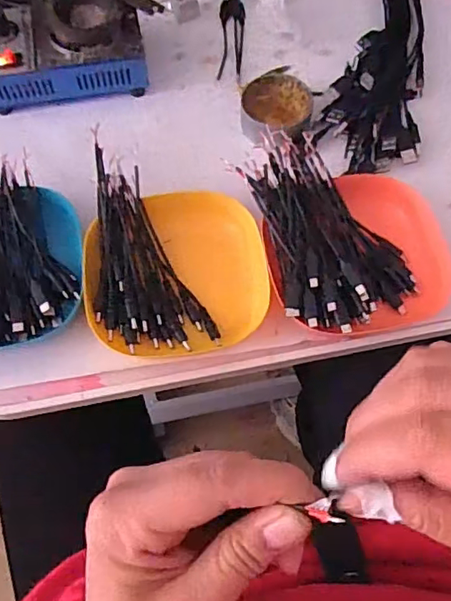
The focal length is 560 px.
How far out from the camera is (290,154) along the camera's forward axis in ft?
1.50

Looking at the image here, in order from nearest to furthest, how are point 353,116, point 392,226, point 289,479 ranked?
point 289,479
point 392,226
point 353,116

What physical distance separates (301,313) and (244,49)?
0.30 meters

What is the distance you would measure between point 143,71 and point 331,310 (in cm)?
29.9

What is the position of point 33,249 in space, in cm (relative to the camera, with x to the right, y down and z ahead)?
(-15.2, -3.9, 44.9)

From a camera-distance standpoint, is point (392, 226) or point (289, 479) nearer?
point (289, 479)

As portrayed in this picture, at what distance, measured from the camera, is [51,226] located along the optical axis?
45.5cm

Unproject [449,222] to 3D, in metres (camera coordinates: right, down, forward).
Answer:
(0.192, -0.066, 0.479)

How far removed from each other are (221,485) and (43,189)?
0.34m

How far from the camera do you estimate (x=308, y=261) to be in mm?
425

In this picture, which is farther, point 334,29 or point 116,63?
point 334,29

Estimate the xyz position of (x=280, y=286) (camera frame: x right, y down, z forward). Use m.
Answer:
(0.042, -0.010, 0.421)

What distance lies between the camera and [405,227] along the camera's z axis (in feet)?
1.50

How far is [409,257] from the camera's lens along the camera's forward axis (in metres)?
0.45

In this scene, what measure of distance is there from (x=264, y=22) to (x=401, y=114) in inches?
6.77

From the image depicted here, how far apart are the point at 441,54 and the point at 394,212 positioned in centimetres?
19.8

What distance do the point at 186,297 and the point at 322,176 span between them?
0.489 feet

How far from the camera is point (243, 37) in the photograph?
0.58 m

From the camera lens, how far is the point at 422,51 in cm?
55.5

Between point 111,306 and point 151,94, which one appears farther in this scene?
point 151,94

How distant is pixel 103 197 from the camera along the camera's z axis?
1.477 ft

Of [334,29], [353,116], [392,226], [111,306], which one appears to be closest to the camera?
[111,306]

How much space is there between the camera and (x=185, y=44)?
1.940 ft
